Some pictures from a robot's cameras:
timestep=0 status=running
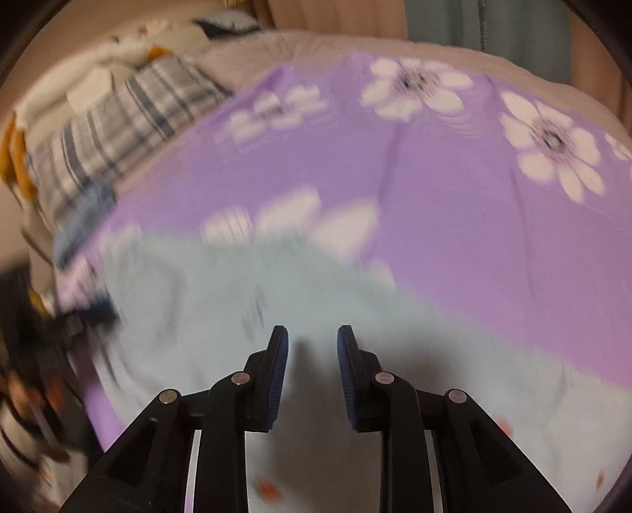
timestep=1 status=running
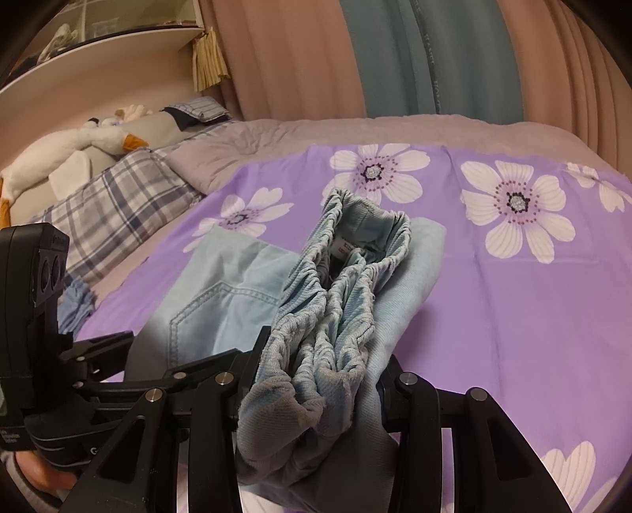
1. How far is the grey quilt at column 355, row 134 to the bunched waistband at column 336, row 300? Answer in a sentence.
The distance of the grey quilt at column 355, row 134 from the bunched waistband at column 336, row 300 is about 84.0 cm.
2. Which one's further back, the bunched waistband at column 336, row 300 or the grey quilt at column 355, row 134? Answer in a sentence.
Between the bunched waistband at column 336, row 300 and the grey quilt at column 355, row 134, the greater distance from the camera belongs to the grey quilt.
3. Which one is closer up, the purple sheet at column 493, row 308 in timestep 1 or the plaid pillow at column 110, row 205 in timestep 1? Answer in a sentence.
Of the purple sheet at column 493, row 308 in timestep 1 and the plaid pillow at column 110, row 205 in timestep 1, nearest the camera position is the purple sheet.
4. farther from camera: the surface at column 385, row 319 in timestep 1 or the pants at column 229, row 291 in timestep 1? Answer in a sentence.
Of the surface at column 385, row 319 in timestep 1 and the pants at column 229, row 291 in timestep 1, the more distant from the viewpoint is the pants at column 229, row 291 in timestep 1.
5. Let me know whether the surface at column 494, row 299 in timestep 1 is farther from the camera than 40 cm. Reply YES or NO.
NO.
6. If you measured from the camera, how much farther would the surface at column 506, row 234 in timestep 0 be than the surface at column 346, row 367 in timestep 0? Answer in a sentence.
Compared with the surface at column 346, row 367 in timestep 0, the surface at column 506, row 234 in timestep 0 is farther from the lens by 8.3 cm.
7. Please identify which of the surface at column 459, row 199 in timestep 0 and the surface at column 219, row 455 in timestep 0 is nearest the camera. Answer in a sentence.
The nearer to the camera, of the surface at column 459, row 199 in timestep 0 and the surface at column 219, row 455 in timestep 0, is the surface at column 219, row 455 in timestep 0.
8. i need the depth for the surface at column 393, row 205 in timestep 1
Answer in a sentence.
Measured from the camera, the surface at column 393, row 205 in timestep 1 is 38.5 cm away.
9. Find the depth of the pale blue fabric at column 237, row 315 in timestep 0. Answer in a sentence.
The distance between the lens and the pale blue fabric at column 237, row 315 in timestep 0 is 17.8 cm.
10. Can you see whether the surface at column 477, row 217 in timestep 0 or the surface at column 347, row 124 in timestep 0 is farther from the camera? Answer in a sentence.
Of the surface at column 477, row 217 in timestep 0 and the surface at column 347, row 124 in timestep 0, the one sitting further away is the surface at column 347, row 124 in timestep 0.
